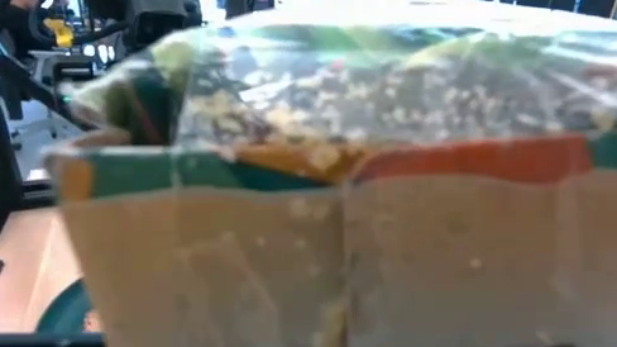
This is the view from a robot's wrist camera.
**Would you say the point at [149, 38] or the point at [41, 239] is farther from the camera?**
point at [41, 239]

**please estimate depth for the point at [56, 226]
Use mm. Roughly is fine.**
592

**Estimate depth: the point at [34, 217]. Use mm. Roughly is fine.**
615

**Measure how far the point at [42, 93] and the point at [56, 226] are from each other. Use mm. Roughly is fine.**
191

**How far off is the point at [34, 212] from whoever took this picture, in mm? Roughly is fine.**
631

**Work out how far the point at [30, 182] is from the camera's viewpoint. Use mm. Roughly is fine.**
676

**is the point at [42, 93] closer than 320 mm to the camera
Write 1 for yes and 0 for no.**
0

